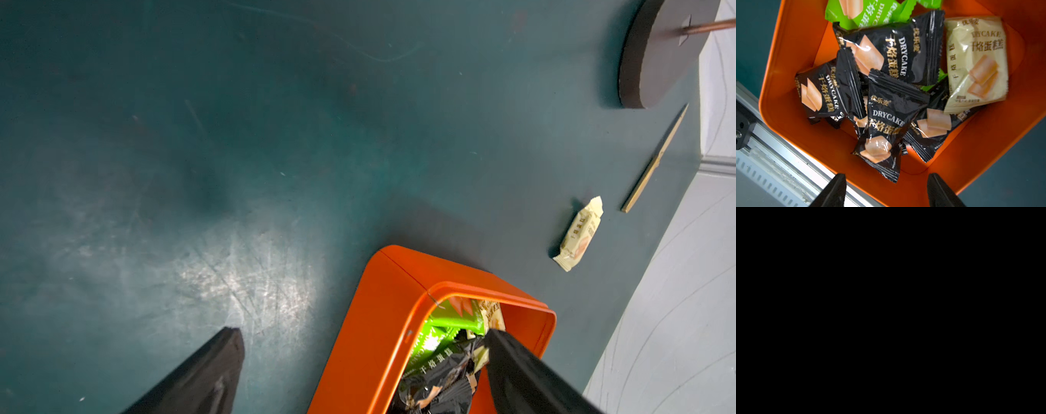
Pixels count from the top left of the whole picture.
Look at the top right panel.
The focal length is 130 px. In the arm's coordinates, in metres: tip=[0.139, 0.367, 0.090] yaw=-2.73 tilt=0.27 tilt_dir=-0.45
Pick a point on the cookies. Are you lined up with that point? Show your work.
Cookies: at (895, 117)
Where the gripper would land: (886, 156)
Error right in the picture ≈ 0.007 m
Error up in the picture ≈ 0.038 m
Picture right, in the arm's axes = (cos(yaw), sin(yaw)) = (cos(-2.73), sin(-2.73)) = (-0.916, -0.400)
Picture up, in the arm's axes = (-sin(yaw), cos(yaw)) = (0.400, -0.916)
Move = error right × picture right + error up × picture up = 0.007 × (-0.916, -0.400) + 0.038 × (0.400, -0.916) = (0.009, -0.038) m
Goal = tip + move = (0.139, 0.367) + (0.009, -0.038) = (0.148, 0.329) m
Distance to move = √(0.009² + (-0.038)²) = 0.039 m
Lined up (within 0.02 m)? 0.039 ≥ 0.02, so no
